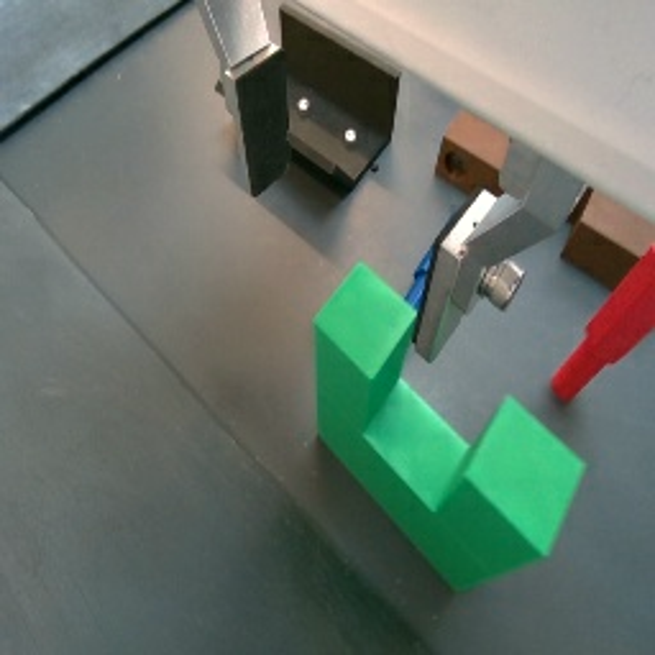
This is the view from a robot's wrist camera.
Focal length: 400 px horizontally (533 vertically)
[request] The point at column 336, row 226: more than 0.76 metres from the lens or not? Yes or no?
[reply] No
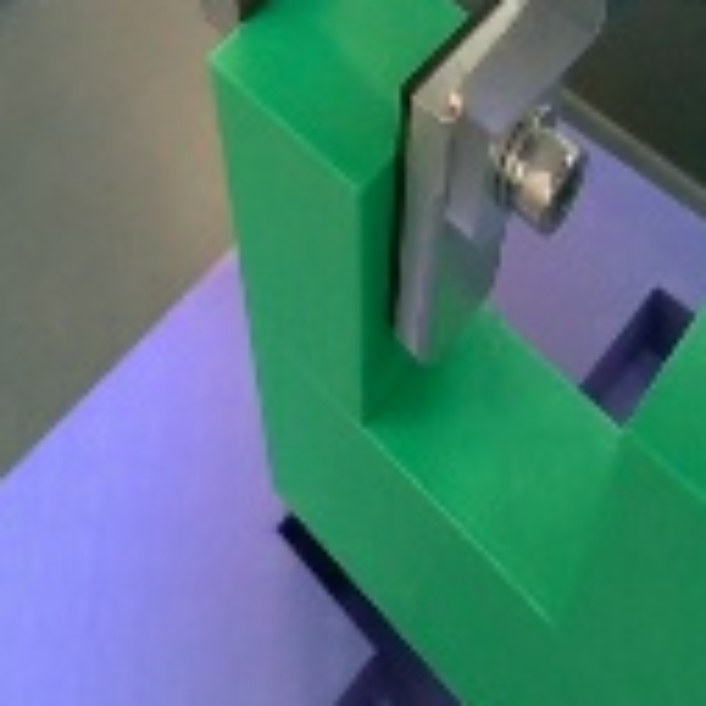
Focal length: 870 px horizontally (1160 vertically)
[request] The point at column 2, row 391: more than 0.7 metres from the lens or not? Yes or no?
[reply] No
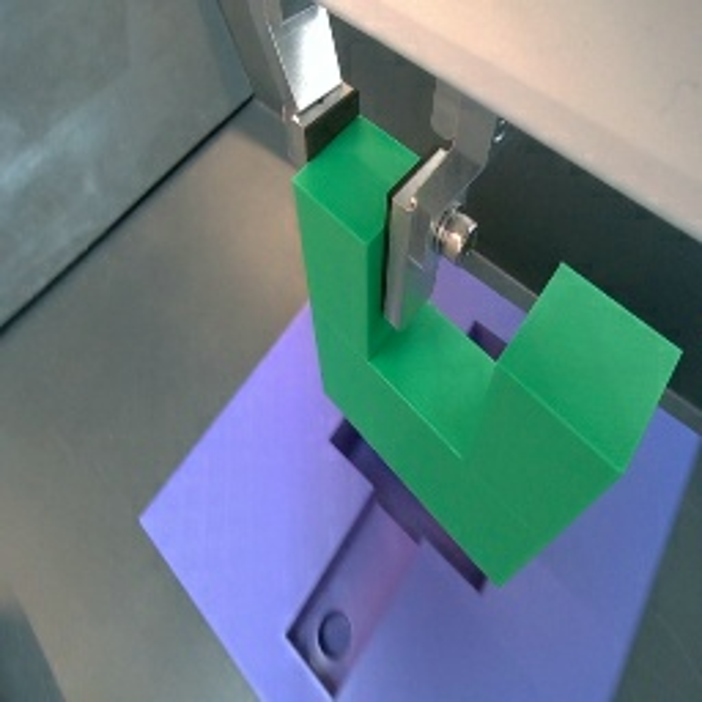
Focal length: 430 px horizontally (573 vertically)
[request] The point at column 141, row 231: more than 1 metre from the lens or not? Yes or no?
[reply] No
